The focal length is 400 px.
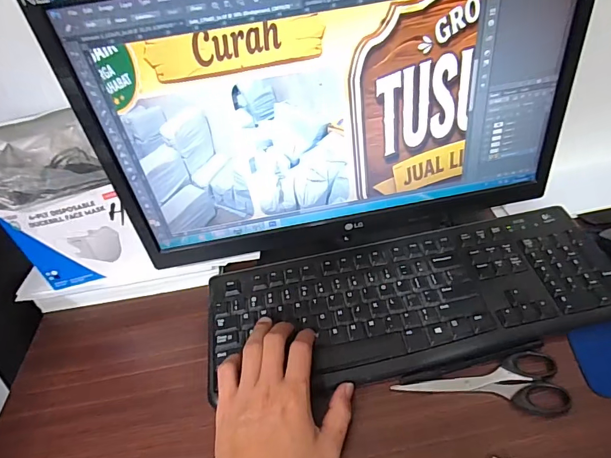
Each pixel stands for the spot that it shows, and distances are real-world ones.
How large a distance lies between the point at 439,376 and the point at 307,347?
133 millimetres

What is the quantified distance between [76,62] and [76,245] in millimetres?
210

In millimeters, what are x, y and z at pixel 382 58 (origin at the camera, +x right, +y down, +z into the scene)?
(66, -144, 330)

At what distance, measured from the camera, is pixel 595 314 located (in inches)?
15.56

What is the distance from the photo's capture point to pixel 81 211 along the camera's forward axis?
0.418 metres

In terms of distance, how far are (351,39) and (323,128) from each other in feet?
0.262

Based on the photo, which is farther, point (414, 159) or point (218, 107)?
point (414, 159)

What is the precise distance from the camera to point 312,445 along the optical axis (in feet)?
1.080

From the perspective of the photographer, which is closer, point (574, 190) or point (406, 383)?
point (406, 383)

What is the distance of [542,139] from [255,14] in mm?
305

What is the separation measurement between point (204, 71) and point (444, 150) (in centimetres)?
23.7

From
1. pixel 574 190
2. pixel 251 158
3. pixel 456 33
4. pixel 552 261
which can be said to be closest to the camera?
pixel 456 33

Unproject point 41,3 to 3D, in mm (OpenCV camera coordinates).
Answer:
(-181, -156, 278)

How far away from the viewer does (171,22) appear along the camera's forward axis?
29.7 centimetres

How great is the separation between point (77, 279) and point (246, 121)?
28.6cm

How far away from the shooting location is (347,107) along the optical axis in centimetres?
35.4

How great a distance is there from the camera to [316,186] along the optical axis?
1.319 ft

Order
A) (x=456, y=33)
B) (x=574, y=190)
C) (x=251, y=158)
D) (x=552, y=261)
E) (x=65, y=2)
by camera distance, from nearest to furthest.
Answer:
(x=65, y=2), (x=456, y=33), (x=251, y=158), (x=552, y=261), (x=574, y=190)

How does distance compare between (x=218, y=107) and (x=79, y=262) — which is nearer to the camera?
(x=218, y=107)

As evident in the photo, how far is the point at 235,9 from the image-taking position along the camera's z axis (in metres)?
0.296

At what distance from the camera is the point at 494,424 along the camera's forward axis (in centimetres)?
35.3

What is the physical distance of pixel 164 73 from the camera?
320mm

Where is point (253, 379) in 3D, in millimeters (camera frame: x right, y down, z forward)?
(-43, 127, 350)
